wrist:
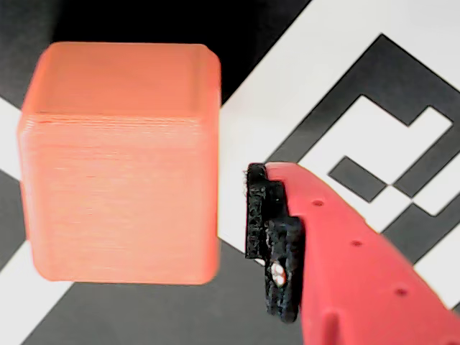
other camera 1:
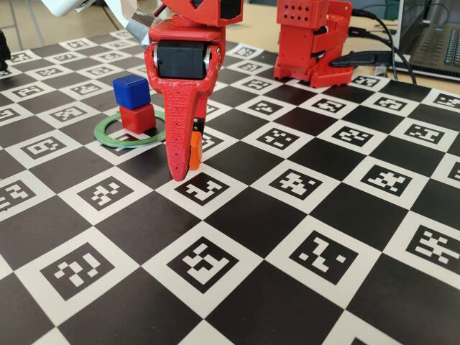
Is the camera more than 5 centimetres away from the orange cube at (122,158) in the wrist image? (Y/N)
Y
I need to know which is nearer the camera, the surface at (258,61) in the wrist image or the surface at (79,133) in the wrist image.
surface at (79,133) in the wrist image
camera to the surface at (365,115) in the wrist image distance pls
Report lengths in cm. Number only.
11.7
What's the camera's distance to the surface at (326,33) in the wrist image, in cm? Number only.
10.9
